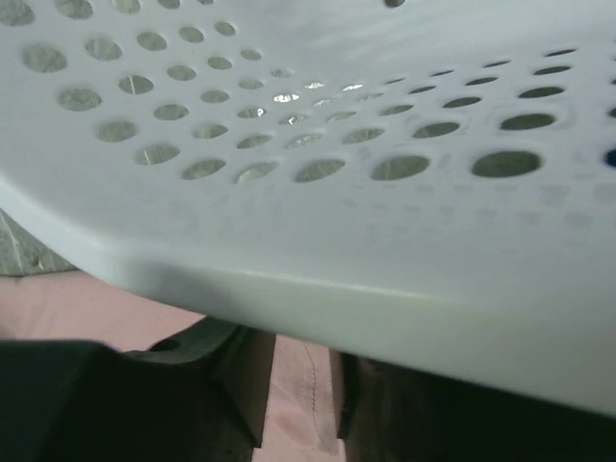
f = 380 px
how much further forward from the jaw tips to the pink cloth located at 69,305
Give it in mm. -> approx. 70 mm
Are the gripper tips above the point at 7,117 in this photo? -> no
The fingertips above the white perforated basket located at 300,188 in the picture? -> no
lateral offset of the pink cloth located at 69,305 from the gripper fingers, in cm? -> left: 20.3 cm
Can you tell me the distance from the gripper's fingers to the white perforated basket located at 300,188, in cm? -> approx. 10.1 cm
